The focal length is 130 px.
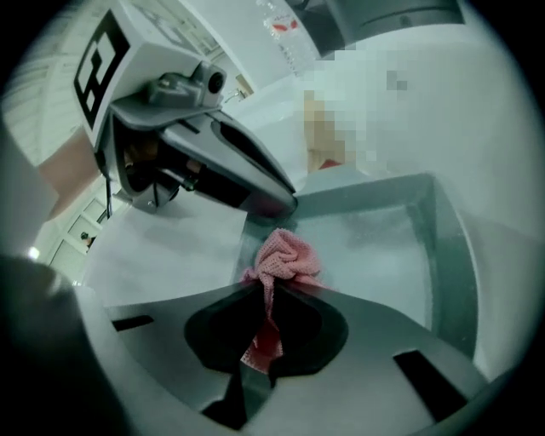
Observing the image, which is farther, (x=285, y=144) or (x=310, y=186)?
(x=285, y=144)

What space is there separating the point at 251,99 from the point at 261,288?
0.422 metres

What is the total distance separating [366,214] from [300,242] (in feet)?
0.204

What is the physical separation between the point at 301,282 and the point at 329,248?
1.48 inches

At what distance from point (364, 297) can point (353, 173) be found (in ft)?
0.308

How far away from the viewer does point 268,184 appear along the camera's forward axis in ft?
0.270

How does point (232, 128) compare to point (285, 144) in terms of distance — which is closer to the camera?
point (232, 128)

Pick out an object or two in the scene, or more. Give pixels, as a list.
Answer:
- pink mesh scrubber (285, 261)

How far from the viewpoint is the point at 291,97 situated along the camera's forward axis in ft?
0.823

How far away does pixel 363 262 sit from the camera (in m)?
0.085

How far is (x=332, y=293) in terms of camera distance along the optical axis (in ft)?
0.232

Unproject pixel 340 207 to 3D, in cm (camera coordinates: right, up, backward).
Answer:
(5.7, 0.8, -10.0)

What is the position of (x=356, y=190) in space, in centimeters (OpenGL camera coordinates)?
(6.3, 1.9, -8.4)

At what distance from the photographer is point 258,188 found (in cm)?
7.6

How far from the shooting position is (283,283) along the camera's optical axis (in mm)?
96

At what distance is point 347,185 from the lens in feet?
0.277

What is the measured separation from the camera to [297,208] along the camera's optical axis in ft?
0.366

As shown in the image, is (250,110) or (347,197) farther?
(250,110)
